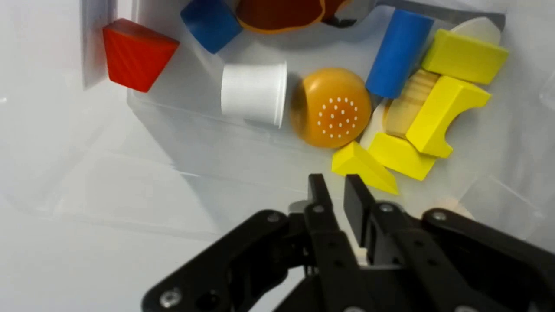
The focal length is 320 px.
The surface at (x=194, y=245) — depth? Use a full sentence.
The camera is separated from the surface at (x=194, y=245) by 351 mm.
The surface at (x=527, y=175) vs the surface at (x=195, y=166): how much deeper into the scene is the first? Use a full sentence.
The offset in depth of the surface at (x=527, y=175) relative to the surface at (x=195, y=166) is 50 mm.
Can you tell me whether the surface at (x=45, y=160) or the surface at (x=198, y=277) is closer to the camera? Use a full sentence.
Looking at the surface at (x=45, y=160) and the surface at (x=198, y=277), the camera sits closer to the surface at (x=198, y=277).
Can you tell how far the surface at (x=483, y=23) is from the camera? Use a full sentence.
The camera sees the surface at (x=483, y=23) at a depth of 243 mm.
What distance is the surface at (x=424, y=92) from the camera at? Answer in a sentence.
The distance between the camera and the surface at (x=424, y=92) comes out to 266 mm.
